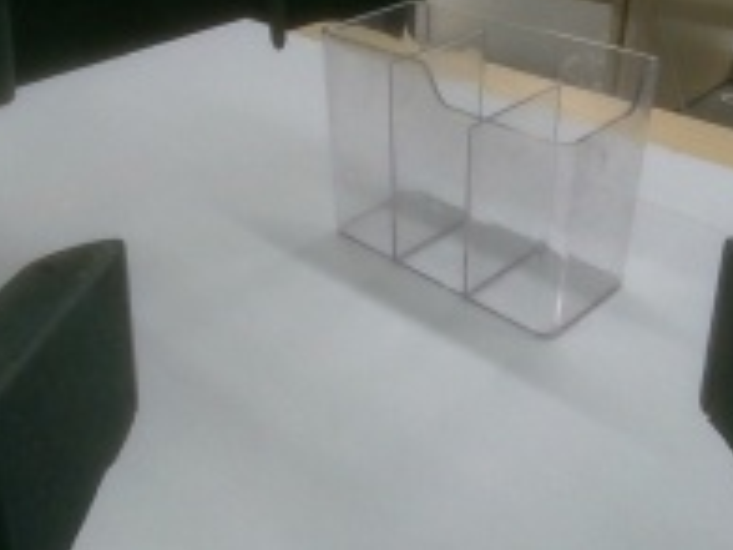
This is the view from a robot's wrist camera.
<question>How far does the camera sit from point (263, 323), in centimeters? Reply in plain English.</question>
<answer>Seen from the camera, point (263, 323) lies at a depth of 34.0 centimetres.</answer>
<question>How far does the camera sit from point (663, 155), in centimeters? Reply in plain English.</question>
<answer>Seen from the camera, point (663, 155) lies at a depth of 45.6 centimetres.</answer>
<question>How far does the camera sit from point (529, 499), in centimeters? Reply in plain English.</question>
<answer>Seen from the camera, point (529, 499) lies at a depth of 26.2 centimetres.</answer>
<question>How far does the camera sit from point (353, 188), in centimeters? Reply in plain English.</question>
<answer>Seen from the camera, point (353, 188) lies at a depth of 37.4 centimetres.</answer>
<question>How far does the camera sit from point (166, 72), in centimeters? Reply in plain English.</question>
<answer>Seen from the camera, point (166, 72) lies at a depth of 57.9 centimetres.</answer>
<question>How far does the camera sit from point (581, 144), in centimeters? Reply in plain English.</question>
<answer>Seen from the camera, point (581, 144) lies at a depth of 27.8 centimetres.</answer>
